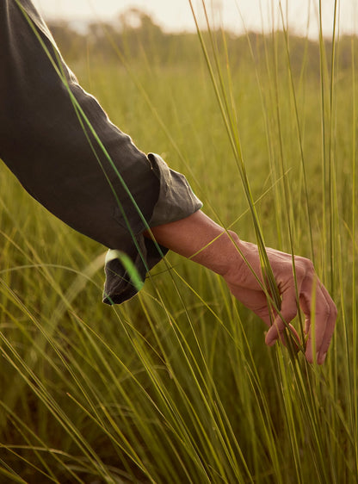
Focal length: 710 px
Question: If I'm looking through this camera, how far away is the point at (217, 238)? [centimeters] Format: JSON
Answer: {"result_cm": 80.4}

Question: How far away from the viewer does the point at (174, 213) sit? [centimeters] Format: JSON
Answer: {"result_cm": 79.9}

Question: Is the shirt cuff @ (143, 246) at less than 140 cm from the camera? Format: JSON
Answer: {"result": true}

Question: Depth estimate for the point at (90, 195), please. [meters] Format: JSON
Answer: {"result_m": 0.784}

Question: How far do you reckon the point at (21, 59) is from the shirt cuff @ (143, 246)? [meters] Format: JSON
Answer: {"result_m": 0.243}

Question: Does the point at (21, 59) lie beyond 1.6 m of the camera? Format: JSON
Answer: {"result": false}

